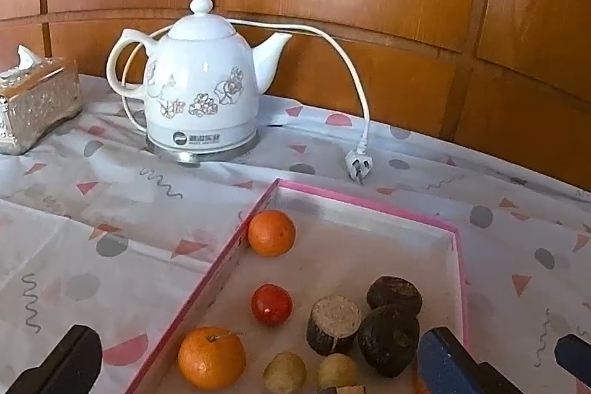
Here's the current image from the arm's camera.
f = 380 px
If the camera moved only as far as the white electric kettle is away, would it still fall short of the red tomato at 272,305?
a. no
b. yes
a

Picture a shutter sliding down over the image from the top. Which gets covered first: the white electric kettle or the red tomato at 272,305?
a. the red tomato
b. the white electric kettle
b

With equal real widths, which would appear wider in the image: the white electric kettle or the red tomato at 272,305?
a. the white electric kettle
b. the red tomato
b

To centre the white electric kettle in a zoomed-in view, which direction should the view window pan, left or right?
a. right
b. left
b

